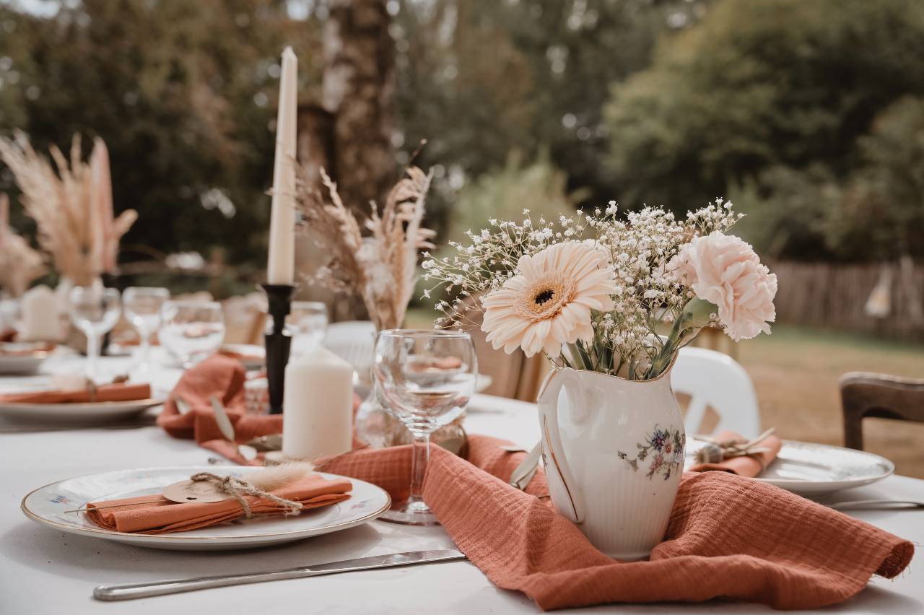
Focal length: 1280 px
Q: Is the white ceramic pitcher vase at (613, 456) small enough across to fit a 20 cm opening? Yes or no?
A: yes
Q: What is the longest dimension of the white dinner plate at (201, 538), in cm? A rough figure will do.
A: ~24 cm
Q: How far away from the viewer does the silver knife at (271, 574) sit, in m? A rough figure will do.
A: ~0.77 m
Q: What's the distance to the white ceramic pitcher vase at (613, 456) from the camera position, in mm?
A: ~809 mm
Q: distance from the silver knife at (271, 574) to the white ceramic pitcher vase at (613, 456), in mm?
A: ~224 mm
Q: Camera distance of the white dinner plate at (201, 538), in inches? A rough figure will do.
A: ~31 in
